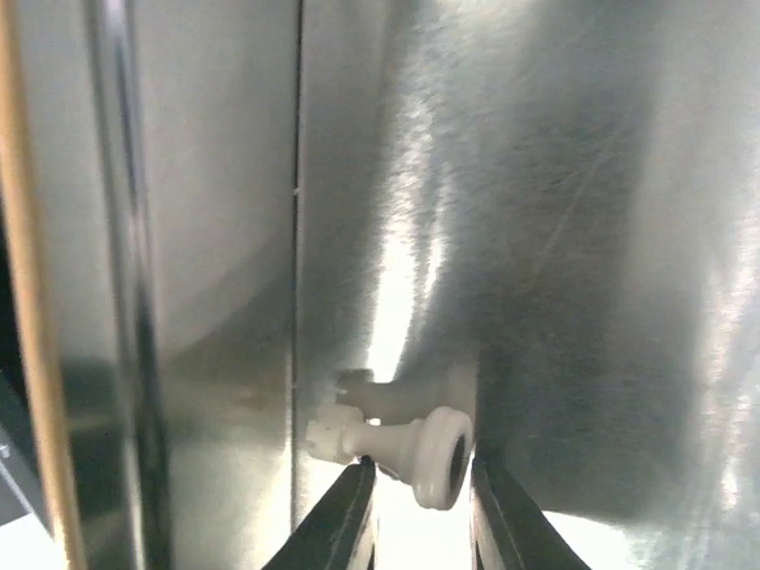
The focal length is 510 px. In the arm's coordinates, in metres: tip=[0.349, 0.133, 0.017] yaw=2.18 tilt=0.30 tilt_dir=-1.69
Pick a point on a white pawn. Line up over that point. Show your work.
White pawn: at (424, 452)
Going straight down, the gripper lands at: (424, 488)
Offset right in the picture ≈ 0.002 m
Offset up in the picture ≈ 0.011 m
Picture right, in the arm's axes = (cos(yaw), sin(yaw)) = (cos(2.18), sin(2.18)) = (-0.572, 0.820)
Picture up, in the arm's axes = (-sin(yaw), cos(yaw)) = (-0.820, -0.572)
Move = offset right × picture right + offset up × picture up = 0.002 × (-0.572, 0.820) + 0.011 × (-0.820, -0.572) = (-0.010, -0.005) m
New position = tip + move = (0.349, 0.133) + (-0.010, -0.005) = (0.339, 0.128) m
Length of the move = √((-0.010)² + (-0.005)²) = 0.011 m
Lined up before the move (within 0.02 m)? 0.011 < 0.02, so yes
